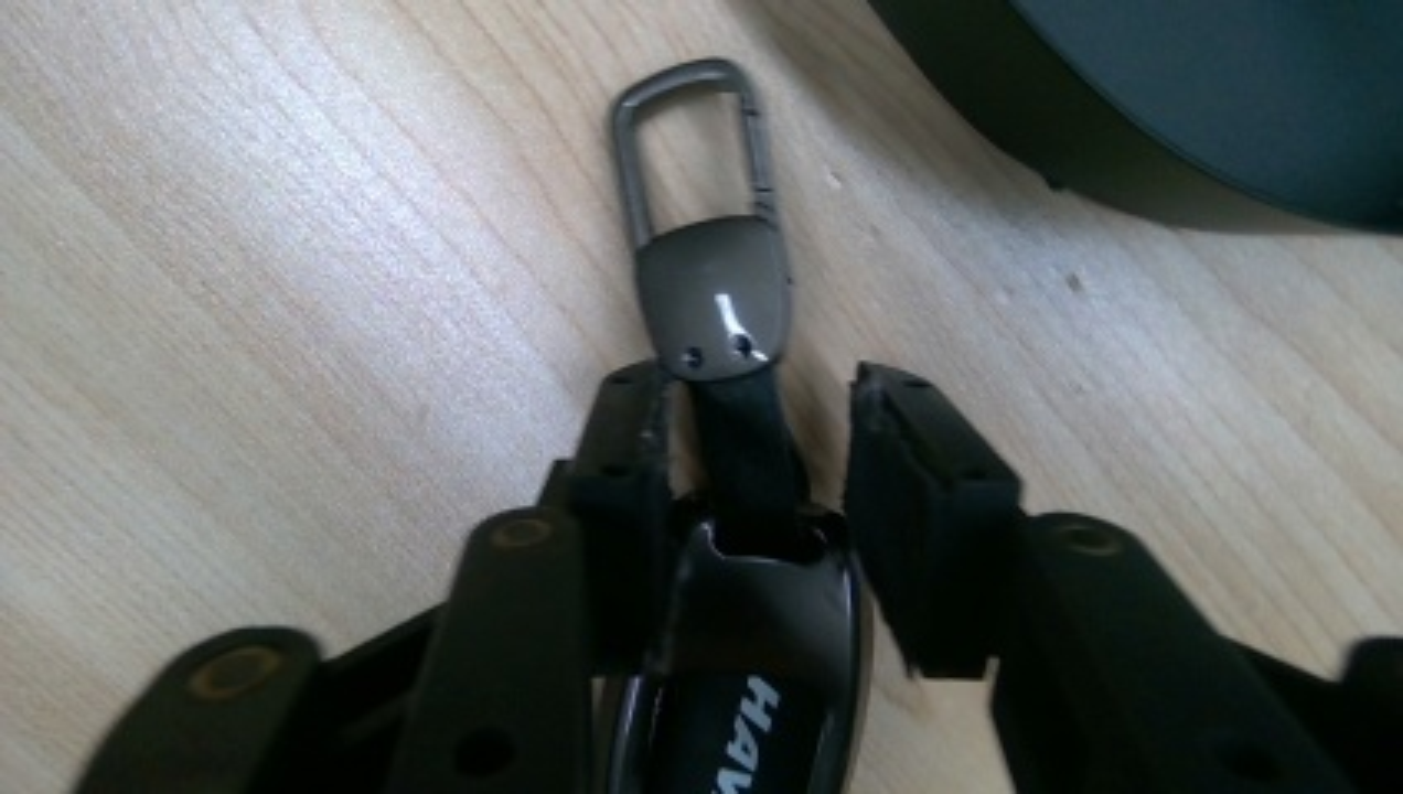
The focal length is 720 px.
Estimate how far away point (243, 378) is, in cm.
11.0
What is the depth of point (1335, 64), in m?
0.103
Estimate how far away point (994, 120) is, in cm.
9.7
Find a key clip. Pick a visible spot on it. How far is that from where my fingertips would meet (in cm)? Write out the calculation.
Where the fingertips would meet: at (757, 438), depth ≈ 11.2 cm
Key clip: at (713, 266), depth ≈ 9.3 cm
Ahead = object depth − fingertip depth = 9.3 − 11.2 = -1.9 cm
Right of the fingertips ≈ -0.7 cm
Down from the fingertips ≈ -2.3 cm
Distance = √(ahead² + right² + down²) = √((-1.9)² + (-0.7)² + (-2.3)²) = 3.1 cm
